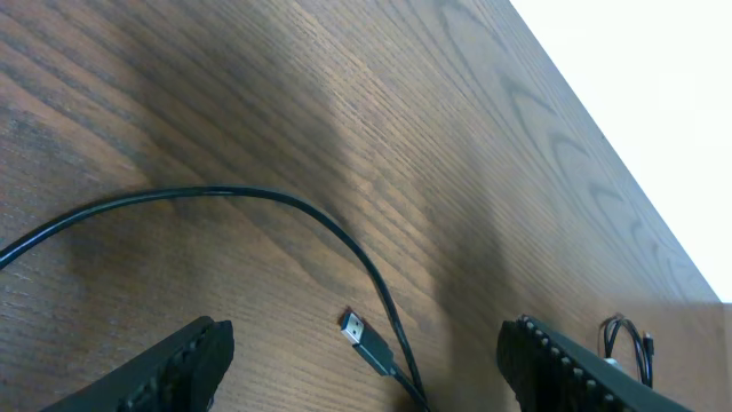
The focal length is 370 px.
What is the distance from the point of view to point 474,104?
0.319 metres

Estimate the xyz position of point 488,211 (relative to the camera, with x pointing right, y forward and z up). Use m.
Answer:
(0.100, 0.311, -0.004)

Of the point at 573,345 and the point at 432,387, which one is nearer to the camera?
the point at 573,345

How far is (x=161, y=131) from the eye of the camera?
0.162m

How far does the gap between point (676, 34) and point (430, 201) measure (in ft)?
1.163

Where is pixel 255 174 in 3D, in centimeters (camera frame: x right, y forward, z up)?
(-5.7, 18.7, 1.6)

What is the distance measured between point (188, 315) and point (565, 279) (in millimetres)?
359

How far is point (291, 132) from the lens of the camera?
7.98 inches

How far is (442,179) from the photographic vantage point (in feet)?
0.910

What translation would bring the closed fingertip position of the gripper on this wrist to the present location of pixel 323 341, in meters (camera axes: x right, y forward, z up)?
(-0.024, 0.102, -0.038)

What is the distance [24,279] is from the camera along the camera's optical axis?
12.8 centimetres

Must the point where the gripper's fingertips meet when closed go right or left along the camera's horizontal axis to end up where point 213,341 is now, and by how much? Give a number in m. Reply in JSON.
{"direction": "left", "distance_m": 0.036}

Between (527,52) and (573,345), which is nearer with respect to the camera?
(573,345)

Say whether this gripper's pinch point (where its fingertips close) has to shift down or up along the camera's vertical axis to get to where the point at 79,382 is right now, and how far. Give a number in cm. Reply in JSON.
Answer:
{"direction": "down", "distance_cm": 3.0}

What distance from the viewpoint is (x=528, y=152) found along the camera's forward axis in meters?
0.367

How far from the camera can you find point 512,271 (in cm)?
32.1

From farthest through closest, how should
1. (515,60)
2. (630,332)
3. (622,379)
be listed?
(630,332)
(515,60)
(622,379)

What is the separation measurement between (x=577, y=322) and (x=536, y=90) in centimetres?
24.8

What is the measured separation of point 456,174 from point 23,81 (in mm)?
250

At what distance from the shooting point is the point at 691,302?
69.0cm

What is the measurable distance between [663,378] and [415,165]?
0.556 meters

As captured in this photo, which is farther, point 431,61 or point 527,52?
point 527,52

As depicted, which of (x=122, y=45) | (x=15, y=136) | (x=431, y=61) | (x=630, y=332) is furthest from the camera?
(x=630, y=332)

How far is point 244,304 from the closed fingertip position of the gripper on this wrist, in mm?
98

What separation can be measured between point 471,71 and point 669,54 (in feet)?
0.853

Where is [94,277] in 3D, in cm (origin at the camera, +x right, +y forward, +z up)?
(-10.5, 14.0, -2.7)

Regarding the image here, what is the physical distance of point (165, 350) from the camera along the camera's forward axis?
70 mm
